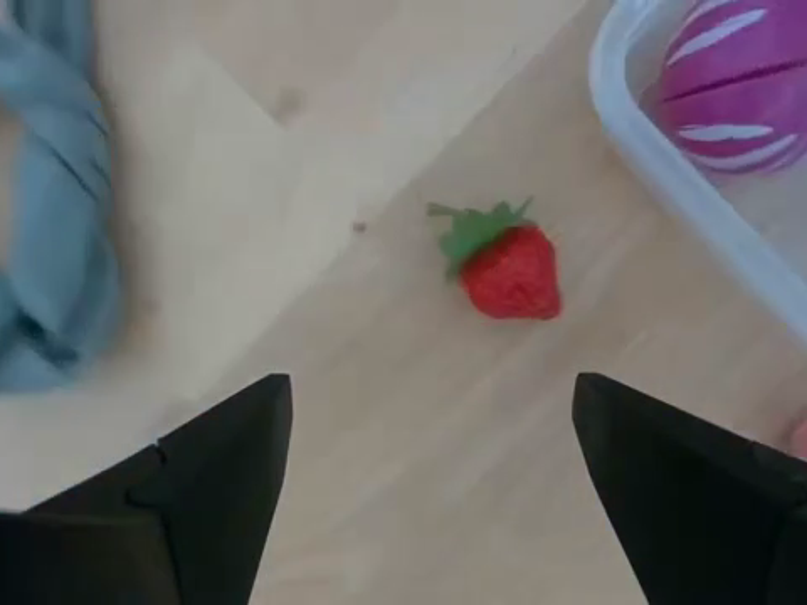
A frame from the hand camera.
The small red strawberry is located 8.4 cm from the end effector's fingertips.
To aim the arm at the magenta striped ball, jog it 8.4 cm to the right and 6.8 cm up.
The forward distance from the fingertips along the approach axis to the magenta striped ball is 5.3 cm.
